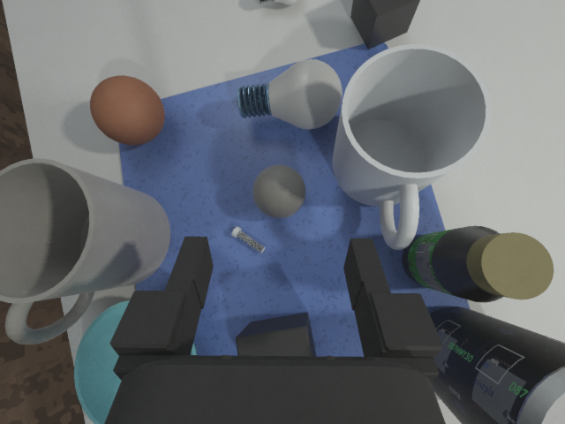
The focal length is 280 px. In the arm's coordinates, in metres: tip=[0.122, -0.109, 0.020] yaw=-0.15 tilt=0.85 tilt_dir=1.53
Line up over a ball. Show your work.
Ball: pixel (279, 192)
Going straight down, the gripper lands at: (292, 253)
Gap right in the image: about -0.006 m
Gap up in the image: about 0.045 m
Image right, in the arm's axes = (cos(yaw), sin(yaw)) = (cos(-0.15), sin(-0.15)) = (0.989, -0.149)
Image up, in the arm's axes = (-sin(yaw), cos(yaw)) = (0.149, 0.989)
Move = gap right * image right + gap up * image up = -0.006 * (0.989, -0.149) + 0.045 * (0.149, 0.989) = (0.001, 0.045) m
Target = tip + move = (0.122, -0.109) + (0.001, 0.045) = (0.123, -0.064) m
Length of the move = sqrt(0.001^2 + 0.045^2) = 0.045 m
Lined up to begin with (within 0.02 m)? 0.045 >= 0.02, so no
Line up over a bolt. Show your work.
Bolt: pixel (247, 239)
Going straight down, the gripper lands at: (292, 253)
Gap right in the image: about -0.037 m
Gap up in the image: about 0.012 m
Image right, in the arm's axes = (cos(yaw), sin(yaw)) = (cos(-0.15), sin(-0.15)) = (0.989, -0.149)
Image up, in the arm's axes = (-sin(yaw), cos(yaw)) = (0.149, 0.989)
Move = gap right * image right + gap up * image up = -0.037 * (0.989, -0.149) + 0.012 * (0.149, 0.989) = (-0.035, 0.017) m
Target = tip + move = (0.122, -0.109) + (-0.035, 0.017) = (0.087, -0.092) m
Length of the move = sqrt((-0.035)^2 + 0.017^2) = 0.039 m
Lined up to begin with (within 0.02 m)? 0.039 >= 0.02, so no
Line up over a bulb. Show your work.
Bulb: pixel (296, 95)
Going straight down, the gripper lands at: (292, 253)
Gap right in the image: about 0.006 m
Gap up in the image: about 0.115 m
Image right, in the arm's axes = (cos(yaw), sin(yaw)) = (cos(-0.15), sin(-0.15)) = (0.989, -0.149)
Image up, in the arm's axes = (-sin(yaw), cos(yaw)) = (0.149, 0.989)
Move = gap right * image right + gap up * image up = 0.006 * (0.989, -0.149) + 0.115 * (0.149, 0.989) = (0.023, 0.113) m
Target = tip + move = (0.122, -0.109) + (0.023, 0.113) = (0.145, 0.004) m
Length of the move = sqrt(0.023^2 + 0.113^2) = 0.115 m
Lined up to begin with (within 0.02 m)? 0.115 >= 0.02, so no
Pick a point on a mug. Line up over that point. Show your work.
Mug: pixel (408, 130)
Going straight down, the gripper lands at: (292, 253)
Gap right in the image: about 0.098 m
Gap up in the image: about 0.105 m
Image right, in the arm's axes = (cos(yaw), sin(yaw)) = (cos(-0.15), sin(-0.15)) = (0.989, -0.149)
Image up, in the arm's axes = (-sin(yaw), cos(yaw)) = (0.149, 0.989)
Move = gap right * image right + gap up * image up = 0.098 * (0.989, -0.149) + 0.105 * (0.149, 0.989) = (0.113, 0.089) m
Target = tip + move = (0.122, -0.109) + (0.113, 0.089) = (0.235, -0.020) m
Length of the move = sqrt(0.113^2 + 0.089^2) = 0.144 m
Lined up to begin with (within 0.02 m)? 0.144 >= 0.02, so no
